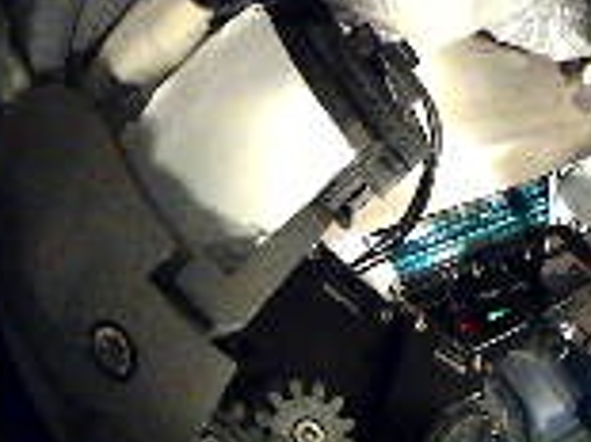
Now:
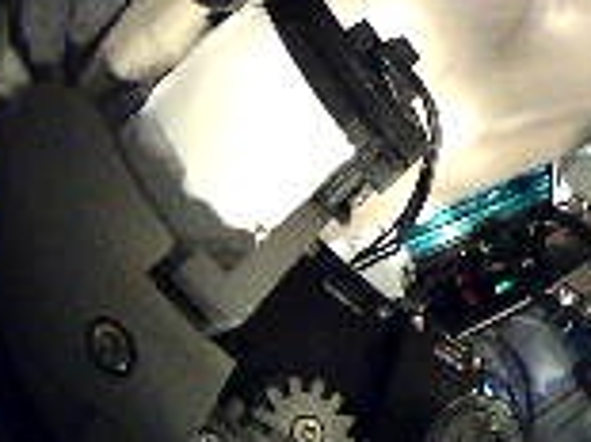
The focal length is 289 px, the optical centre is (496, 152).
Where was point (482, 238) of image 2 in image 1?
[475, 260]
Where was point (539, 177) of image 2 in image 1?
[535, 198]
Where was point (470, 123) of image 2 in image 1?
[458, 130]
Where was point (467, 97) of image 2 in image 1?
[454, 102]
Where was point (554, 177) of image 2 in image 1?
[551, 196]
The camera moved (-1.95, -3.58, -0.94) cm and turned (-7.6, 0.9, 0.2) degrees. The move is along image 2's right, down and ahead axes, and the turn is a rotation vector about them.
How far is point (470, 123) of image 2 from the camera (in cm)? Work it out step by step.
Match in image 1: (458, 130)
Lens distortion: small
Corrected for the turn = (458, 130) rotated by (7.6, -0.9, -0.2) degrees = (452, 91)
Parallax in y = 91 - 123 = -32 px
Pixels from centre = 91 - 152 = -61 px
Depth = (focal length * move down - pixels from centre * move ahead) / parallax = (289 * (-3.58) - (-61) * (-0.94)) / (-32) = (-1034.62 - 57.34) / (-32) = -1091.96 / (-32) = 34.1 cm
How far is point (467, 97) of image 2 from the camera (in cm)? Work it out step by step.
Match in image 1: (454, 102)
Lens distortion: small
Corrected for the turn = (454, 102) rotated by (7.6, -0.9, -0.2) degrees = (448, 61)
Parallax in y = 61 - 97 = -36 px
Pixels from centre = 61 - 152 = -91 px
Depth = (focal length * move down - pixels from centre * move ahead) / parallax = (289 * (-3.58) - (-91) * (-0.94)) / (-36) = (-1034.62 - 85.54) / (-36) = -1120.16 / (-36) = 31.1 cm
